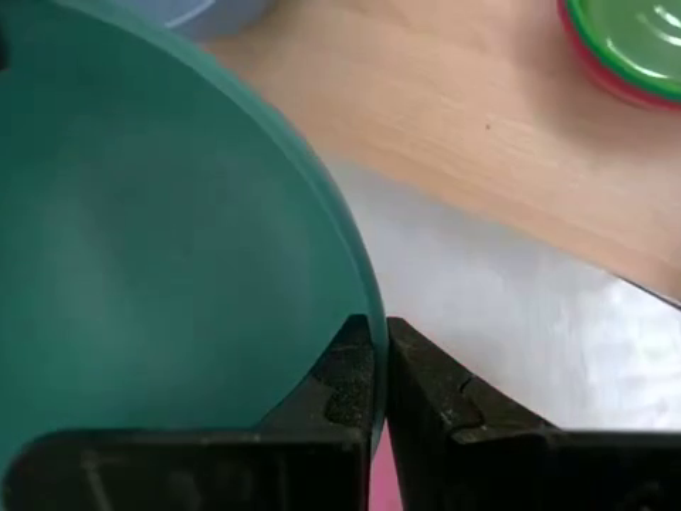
Question: What depth would a depth sensor at the camera report for the point at (410, 227)?
Answer: 40.0 cm or so.

Question: Which has the lower depth value, the point at (210, 266) or the point at (554, 110)?
Answer: The point at (210, 266) is nearer.

Question: Which of these two is further from the camera: the point at (480, 148), the point at (363, 315)?
Answer: I think the point at (480, 148).

Question: Quick one: depth of the point at (68, 293)?
Answer: 13.5 cm from the camera.

Question: How far does the point at (559, 77) lie from the point of view of this shot?
Answer: Looks like 22.2 cm.

